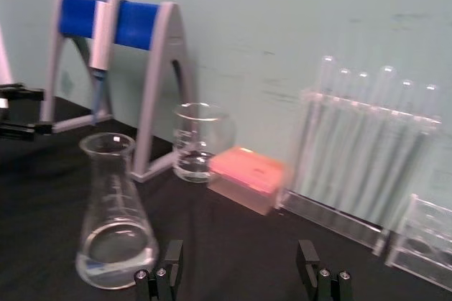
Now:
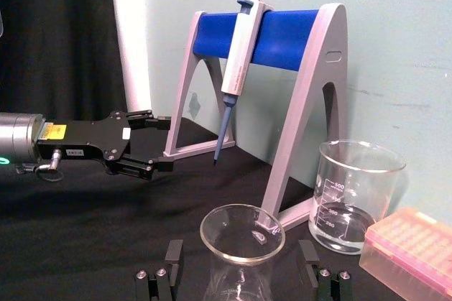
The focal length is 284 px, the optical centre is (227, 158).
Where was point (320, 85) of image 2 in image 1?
[167, 61]
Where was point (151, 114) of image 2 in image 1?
[22, 86]
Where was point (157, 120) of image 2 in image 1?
[30, 91]
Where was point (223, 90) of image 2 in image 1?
[91, 65]
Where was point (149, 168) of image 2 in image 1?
[29, 130]
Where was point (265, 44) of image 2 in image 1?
[125, 28]
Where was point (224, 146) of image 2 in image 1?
[102, 119]
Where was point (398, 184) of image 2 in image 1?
[232, 132]
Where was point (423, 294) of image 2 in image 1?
[241, 193]
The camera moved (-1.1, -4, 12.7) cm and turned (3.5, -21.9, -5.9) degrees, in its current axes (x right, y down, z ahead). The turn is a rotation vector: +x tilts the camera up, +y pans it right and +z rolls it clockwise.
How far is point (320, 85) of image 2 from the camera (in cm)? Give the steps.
In image 1: (167, 61)
Lens distortion: small
Corrected for the turn = (167, 61) rotated by (-3.5, 21.9, 5.9) degrees = (286, 80)
Disparity in x = 286 - 320 = -34 px
Pixels from centre = 286 - 227 = 59 px
Depth = (focal length * move right - pixels from centre * move ahead) / disparity = (284 * (-1.1) - 59 * 12.7) / (-34) = (-312.4 - 749.3) / (-34) = -1061.7 / (-34) = 31.2 cm
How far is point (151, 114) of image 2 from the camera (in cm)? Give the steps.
In image 1: (22, 86)
Lens distortion: small
Corrected for the turn = (22, 86) rotated by (-3.5, 21.9, 5.9) degrees = (164, 102)
Disparity in x = 164 - 151 = 13 px
Pixels from centre = 164 - 227 = -63 px
Depth = (focal length * move right - pixels from centre * move ahead) / disparity = (284 * (-1.1) - (-63) * 12.7) / 13 = (-312.4 - (-800.1)) / 13 = 487.7 / 13 = 37.5 cm
